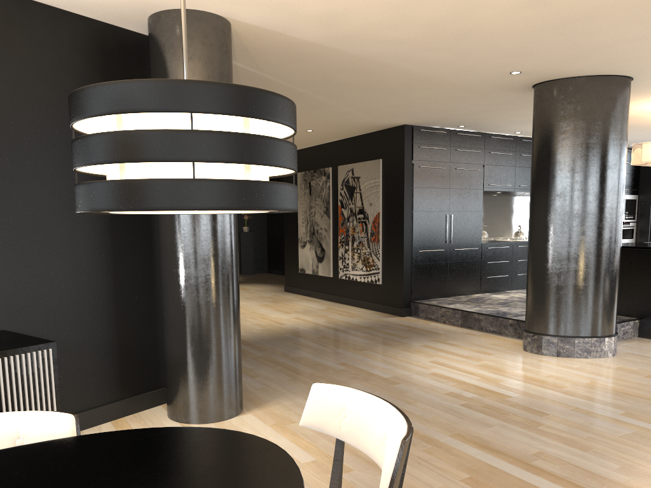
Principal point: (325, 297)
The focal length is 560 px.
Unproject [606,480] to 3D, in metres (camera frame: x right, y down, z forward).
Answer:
(1.50, 0.98, 3.01)

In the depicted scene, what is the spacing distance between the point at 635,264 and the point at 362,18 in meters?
4.66

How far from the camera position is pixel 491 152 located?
28.7 feet

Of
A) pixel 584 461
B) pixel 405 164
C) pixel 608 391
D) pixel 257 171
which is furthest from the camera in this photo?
pixel 405 164

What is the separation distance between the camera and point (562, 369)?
5247mm

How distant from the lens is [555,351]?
5.72m

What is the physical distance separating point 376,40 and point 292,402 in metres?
2.82

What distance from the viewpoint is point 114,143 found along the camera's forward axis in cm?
115

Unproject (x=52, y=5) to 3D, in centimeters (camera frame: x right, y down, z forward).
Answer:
(-169, -181, 347)

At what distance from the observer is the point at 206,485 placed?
134cm

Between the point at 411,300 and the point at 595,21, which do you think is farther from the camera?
the point at 411,300

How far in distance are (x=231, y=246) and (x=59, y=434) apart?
7.59 feet

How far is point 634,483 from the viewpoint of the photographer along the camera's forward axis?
9.76 feet

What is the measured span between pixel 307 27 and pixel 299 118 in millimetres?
3463

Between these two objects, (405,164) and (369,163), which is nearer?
(405,164)

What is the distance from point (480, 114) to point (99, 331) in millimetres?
5476

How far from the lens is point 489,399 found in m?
4.39

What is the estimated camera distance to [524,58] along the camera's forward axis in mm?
4728

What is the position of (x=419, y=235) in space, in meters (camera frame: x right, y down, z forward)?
(1.37, -0.91, 8.18)

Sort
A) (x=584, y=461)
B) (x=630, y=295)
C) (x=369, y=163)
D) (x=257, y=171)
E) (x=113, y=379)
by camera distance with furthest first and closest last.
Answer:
(x=369, y=163) → (x=630, y=295) → (x=113, y=379) → (x=584, y=461) → (x=257, y=171)

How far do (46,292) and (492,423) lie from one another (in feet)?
10.1

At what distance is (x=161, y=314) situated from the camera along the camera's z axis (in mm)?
4302

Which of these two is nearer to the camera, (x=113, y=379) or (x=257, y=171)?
(x=257, y=171)
